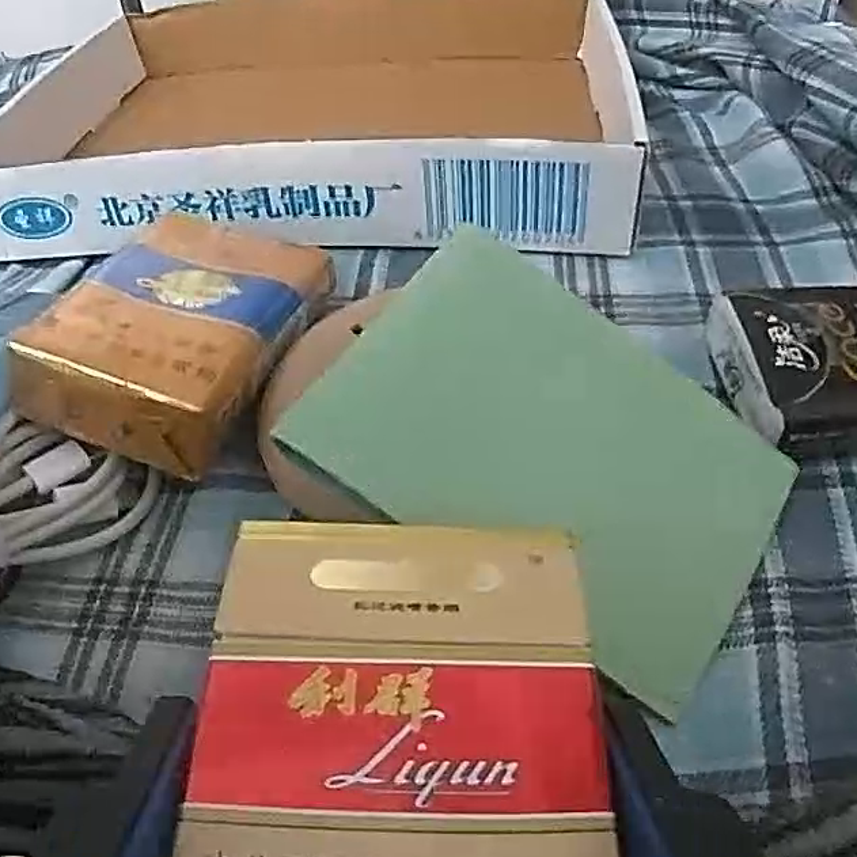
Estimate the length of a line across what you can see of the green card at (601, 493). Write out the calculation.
Real span ≈ 9.6 cm
Opposite edges: (362, 330), (746, 592)
Span in pixels = √((746 − 362)² + (592 − 330)²) = 465 px
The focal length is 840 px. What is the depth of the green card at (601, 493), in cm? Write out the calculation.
Distance = focal length × real span / span in pixels = 840 × 9.6 / 465 = 17.3 cm
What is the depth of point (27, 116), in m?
0.301
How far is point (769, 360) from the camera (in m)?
0.183
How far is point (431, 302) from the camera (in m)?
0.174
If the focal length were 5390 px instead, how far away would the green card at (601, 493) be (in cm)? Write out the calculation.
Distance = focal length × real span / span in pixels = 5390 × 9.6 / 465 = 111.3 cm
